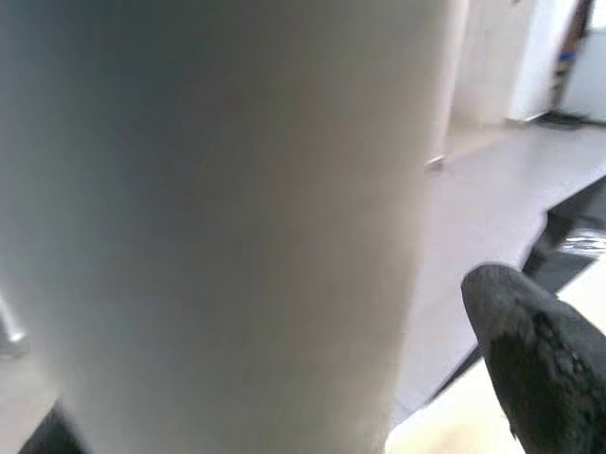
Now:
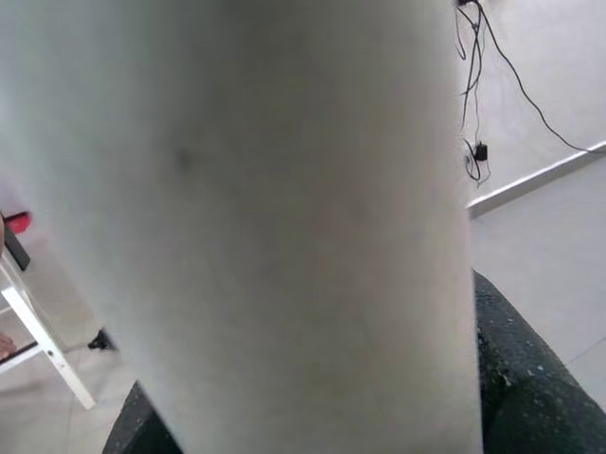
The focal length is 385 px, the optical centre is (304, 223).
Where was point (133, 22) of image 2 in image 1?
out of view
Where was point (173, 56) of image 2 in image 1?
out of view
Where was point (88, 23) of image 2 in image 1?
out of view
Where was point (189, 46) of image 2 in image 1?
out of view
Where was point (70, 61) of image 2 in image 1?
out of view
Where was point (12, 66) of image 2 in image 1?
out of view
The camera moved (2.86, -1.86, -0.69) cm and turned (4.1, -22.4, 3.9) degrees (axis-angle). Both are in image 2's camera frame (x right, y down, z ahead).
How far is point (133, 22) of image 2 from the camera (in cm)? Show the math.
Match in image 1: out of view, so can't triangulate
Depth ≈ 4.3 cm
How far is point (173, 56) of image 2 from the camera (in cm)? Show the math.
Match in image 1: out of view, so can't triangulate
Depth ≈ 4.5 cm
